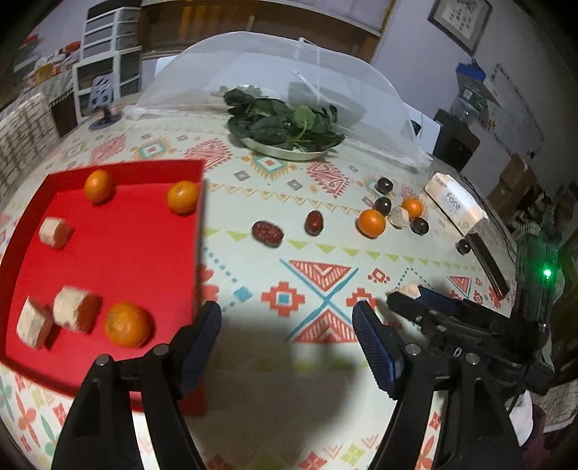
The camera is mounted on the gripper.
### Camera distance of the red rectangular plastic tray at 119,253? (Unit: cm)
approximately 16.3 cm

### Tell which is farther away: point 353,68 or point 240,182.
point 353,68

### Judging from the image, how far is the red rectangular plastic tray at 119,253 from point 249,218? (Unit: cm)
approximately 13.9 cm

